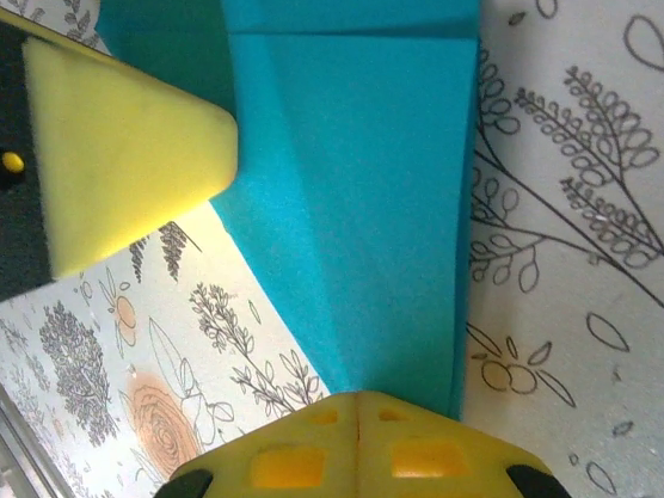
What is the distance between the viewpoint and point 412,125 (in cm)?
7.1

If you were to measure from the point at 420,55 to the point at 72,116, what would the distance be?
51 millimetres

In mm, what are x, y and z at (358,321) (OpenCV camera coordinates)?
(5, 14, 87)

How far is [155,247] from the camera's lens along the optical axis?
0.423 feet

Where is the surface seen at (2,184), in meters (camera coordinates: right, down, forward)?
(-0.047, -0.009, 0.068)

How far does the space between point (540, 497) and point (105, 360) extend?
15.6cm

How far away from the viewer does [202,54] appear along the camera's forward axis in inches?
3.80

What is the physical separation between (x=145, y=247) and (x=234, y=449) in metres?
0.079

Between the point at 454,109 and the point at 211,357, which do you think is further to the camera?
the point at 211,357

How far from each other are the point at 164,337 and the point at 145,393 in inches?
1.20

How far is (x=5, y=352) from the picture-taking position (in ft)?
0.812

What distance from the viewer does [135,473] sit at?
0.180 metres

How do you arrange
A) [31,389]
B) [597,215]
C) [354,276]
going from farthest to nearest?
[31,389] → [354,276] → [597,215]

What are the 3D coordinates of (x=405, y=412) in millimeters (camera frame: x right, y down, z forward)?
(13, 28, 80)

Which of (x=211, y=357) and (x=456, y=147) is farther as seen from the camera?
(x=211, y=357)

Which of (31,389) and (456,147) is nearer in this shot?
(456,147)

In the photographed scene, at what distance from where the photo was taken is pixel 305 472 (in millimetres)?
71

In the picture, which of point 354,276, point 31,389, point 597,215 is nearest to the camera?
point 597,215

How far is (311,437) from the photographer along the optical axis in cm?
7.3

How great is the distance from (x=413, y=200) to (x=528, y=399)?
0.036m

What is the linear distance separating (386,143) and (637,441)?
0.186ft

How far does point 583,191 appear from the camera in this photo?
2.36 inches

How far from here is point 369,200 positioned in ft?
0.259
